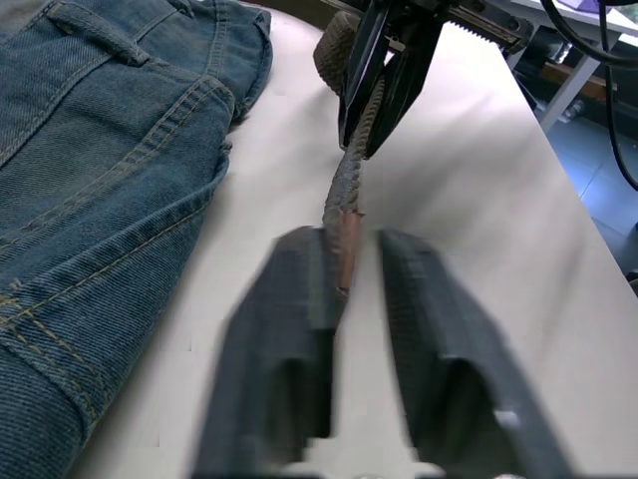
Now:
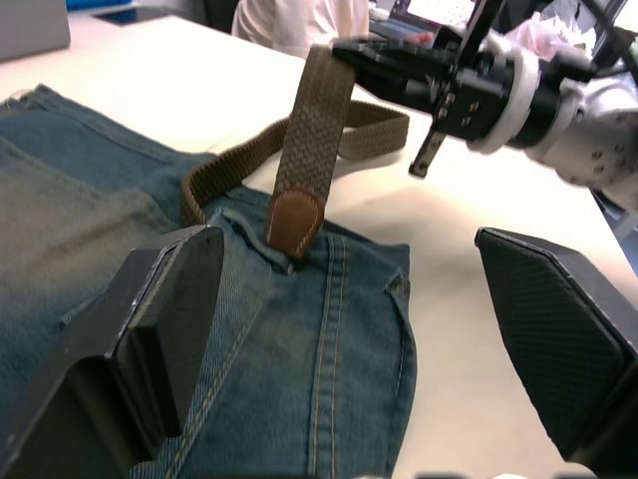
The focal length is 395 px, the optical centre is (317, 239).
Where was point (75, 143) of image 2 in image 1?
out of view
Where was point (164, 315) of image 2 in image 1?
on the gripper
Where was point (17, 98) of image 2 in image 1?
out of view
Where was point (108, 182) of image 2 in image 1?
out of view
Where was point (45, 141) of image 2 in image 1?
out of view
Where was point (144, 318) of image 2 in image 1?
on the gripper
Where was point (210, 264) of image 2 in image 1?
on the gripper
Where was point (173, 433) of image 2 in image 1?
on the gripper
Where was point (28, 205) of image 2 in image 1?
out of view
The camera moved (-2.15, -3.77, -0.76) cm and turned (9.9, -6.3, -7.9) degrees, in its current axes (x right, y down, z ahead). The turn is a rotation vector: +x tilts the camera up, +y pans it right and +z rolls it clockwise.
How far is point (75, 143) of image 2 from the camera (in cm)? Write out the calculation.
Match in image 1: out of view, so can't triangulate
Estimated depth ~ 30.3 cm
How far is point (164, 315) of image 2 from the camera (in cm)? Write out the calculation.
Match in image 1: it moves with the camera, so can't triangulate
Estimated depth ~ 6.3 cm
